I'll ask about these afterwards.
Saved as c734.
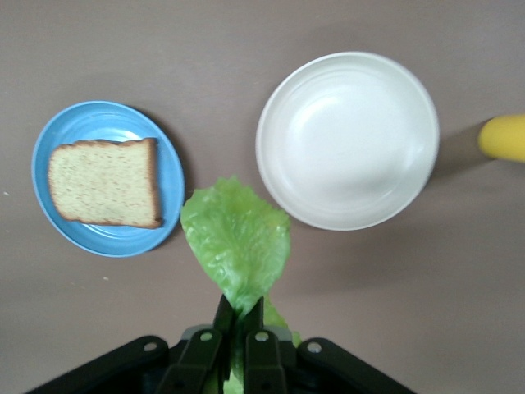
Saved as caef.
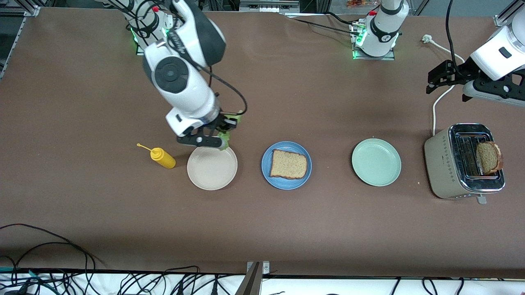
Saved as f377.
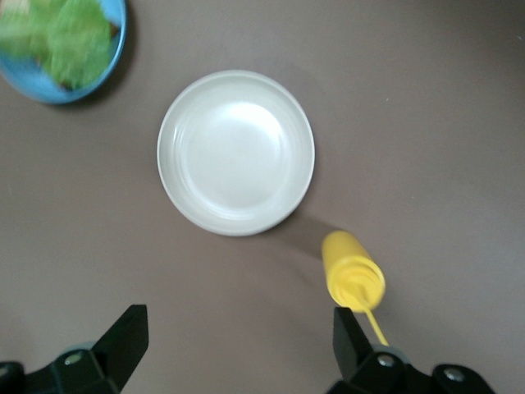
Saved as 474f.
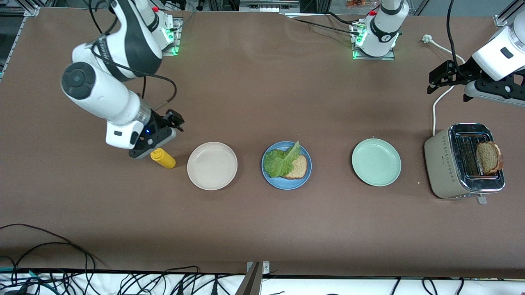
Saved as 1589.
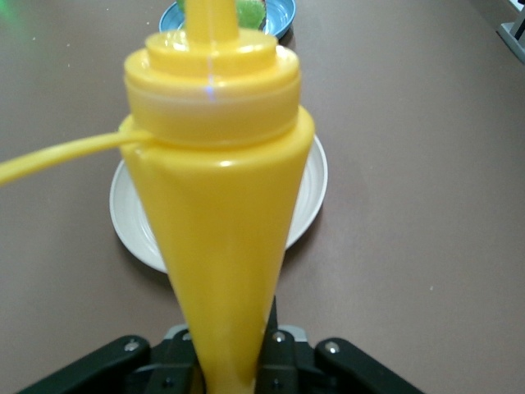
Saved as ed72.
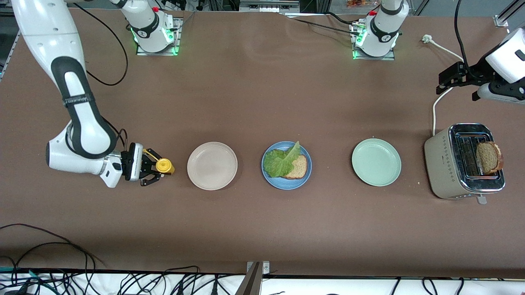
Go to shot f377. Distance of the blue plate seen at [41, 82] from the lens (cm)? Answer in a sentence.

The depth of the blue plate seen at [41, 82] is 41.9 centimetres.

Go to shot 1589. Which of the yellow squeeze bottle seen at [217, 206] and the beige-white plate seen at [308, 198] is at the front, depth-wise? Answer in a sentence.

Of the yellow squeeze bottle seen at [217, 206] and the beige-white plate seen at [308, 198], the one in front from the camera's view is the yellow squeeze bottle.

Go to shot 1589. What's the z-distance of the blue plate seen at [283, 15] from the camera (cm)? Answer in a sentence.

The depth at the blue plate seen at [283, 15] is 45.9 centimetres.

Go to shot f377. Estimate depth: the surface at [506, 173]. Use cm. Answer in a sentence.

From where the picture was taken, the surface at [506, 173] is about 37.2 centimetres away.

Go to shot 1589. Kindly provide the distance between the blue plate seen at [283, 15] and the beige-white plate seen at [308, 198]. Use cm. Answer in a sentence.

The vector from the blue plate seen at [283, 15] to the beige-white plate seen at [308, 198] has a length of 32.8 centimetres.

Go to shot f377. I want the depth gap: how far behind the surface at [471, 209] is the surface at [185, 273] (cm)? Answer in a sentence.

Depth-wise, the surface at [185, 273] exceeds the surface at [471, 209] by 5.9 centimetres.

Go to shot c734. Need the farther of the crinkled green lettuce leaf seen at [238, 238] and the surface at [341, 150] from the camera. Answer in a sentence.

For the crinkled green lettuce leaf seen at [238, 238] versus the surface at [341, 150], the deeper object is the surface at [341, 150].

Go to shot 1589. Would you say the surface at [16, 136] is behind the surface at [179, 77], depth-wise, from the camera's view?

yes

